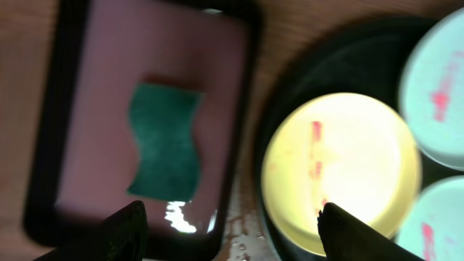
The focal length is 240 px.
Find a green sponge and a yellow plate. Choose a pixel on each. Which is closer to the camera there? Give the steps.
Green sponge: at (163, 105), depth ≈ 23.1 cm
Yellow plate: at (342, 158), depth ≈ 27.9 cm
Depths: 23.1 < 27.9
Closer: green sponge
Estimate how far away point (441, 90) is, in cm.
27.5
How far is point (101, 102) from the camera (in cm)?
25.1
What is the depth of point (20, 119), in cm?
24.4
